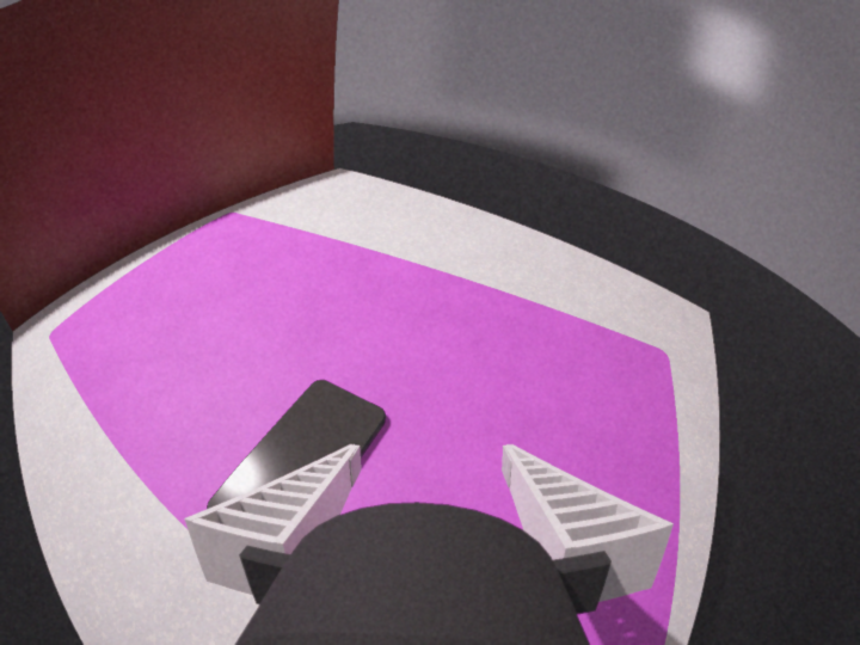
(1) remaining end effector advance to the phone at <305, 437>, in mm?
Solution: About 61 millimeters.
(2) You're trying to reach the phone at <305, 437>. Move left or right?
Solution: Looks like left.
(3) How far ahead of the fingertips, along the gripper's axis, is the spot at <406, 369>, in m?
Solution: Something like 0.134 meters.
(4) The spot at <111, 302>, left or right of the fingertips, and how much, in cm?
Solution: My estimate is 41.5 centimeters left.
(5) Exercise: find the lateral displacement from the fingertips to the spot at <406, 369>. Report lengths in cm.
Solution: I'd say 2.4 centimeters left.
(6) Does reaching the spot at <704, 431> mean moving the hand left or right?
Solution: The spot at <704, 431>? right.
